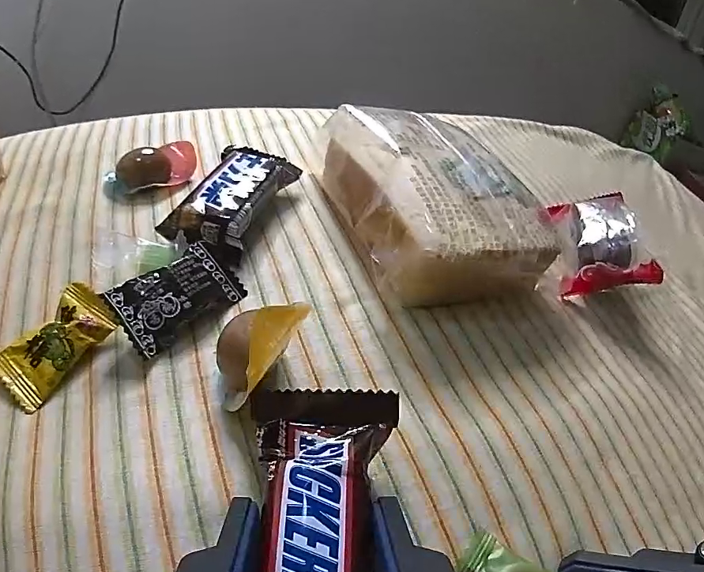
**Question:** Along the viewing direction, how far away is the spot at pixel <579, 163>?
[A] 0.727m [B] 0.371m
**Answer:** [B] 0.371m

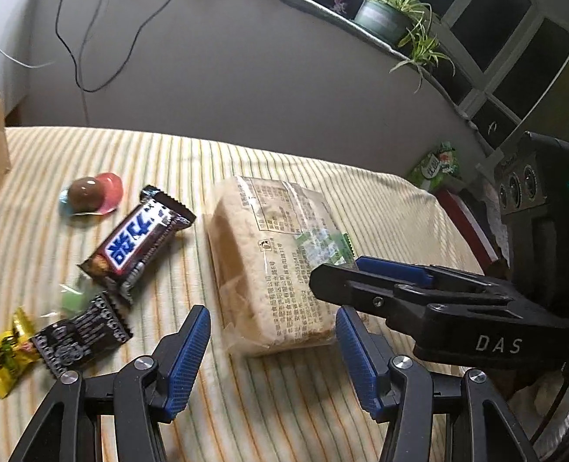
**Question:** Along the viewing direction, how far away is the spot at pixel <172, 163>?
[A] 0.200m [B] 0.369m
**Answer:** [A] 0.200m

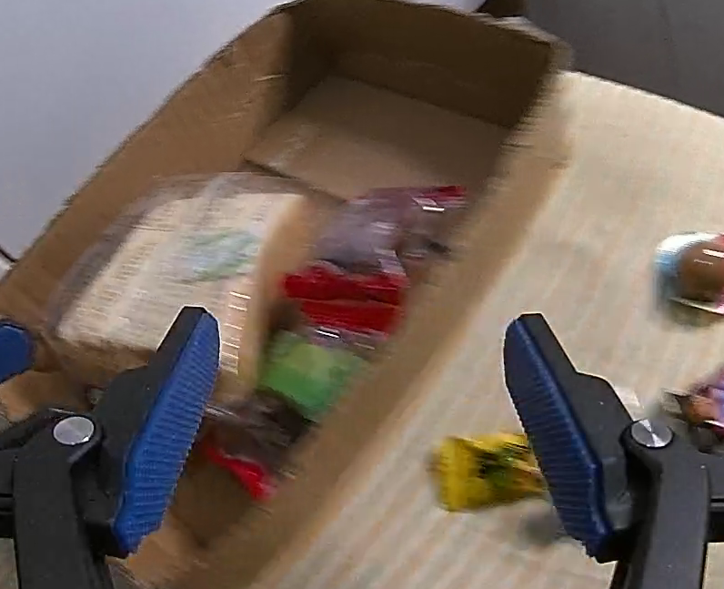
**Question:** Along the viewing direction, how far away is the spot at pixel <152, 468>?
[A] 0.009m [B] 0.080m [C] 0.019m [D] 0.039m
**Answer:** [B] 0.080m

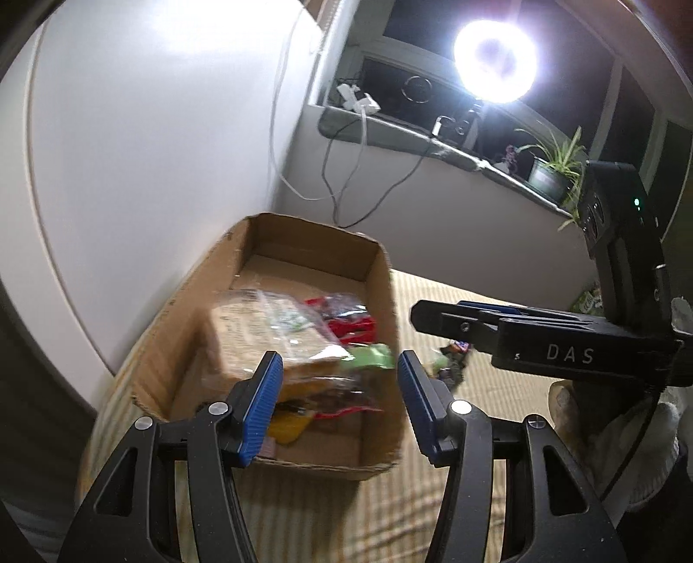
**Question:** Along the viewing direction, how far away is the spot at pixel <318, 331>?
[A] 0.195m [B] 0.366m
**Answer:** [A] 0.195m

